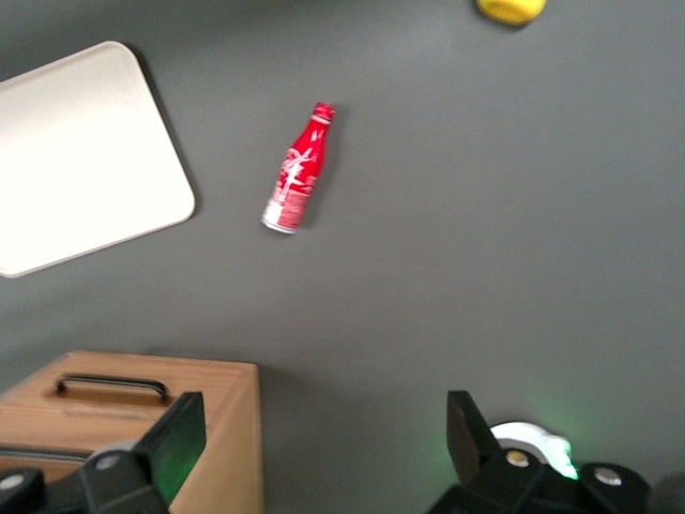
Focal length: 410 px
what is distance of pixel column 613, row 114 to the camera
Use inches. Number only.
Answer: 22.6
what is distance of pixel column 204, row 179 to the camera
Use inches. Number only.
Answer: 24.8
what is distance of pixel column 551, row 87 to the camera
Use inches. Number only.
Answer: 22.4
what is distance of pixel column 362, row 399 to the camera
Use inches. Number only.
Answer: 28.4
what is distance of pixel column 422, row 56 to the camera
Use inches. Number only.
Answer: 22.3
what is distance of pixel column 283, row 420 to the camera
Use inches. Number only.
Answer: 29.2
